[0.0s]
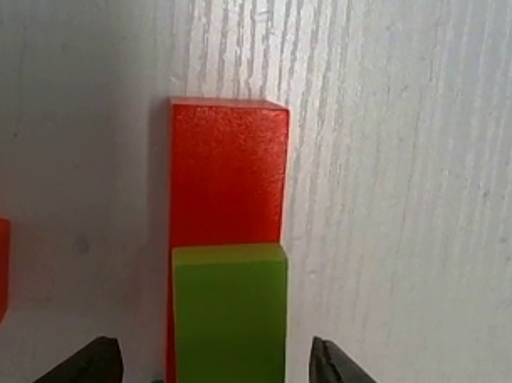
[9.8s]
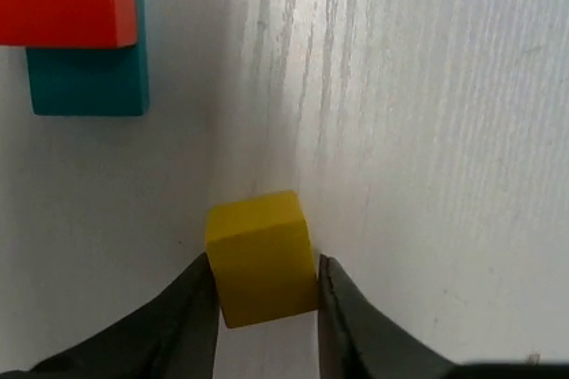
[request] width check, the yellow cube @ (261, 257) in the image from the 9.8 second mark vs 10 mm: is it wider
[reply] Yep
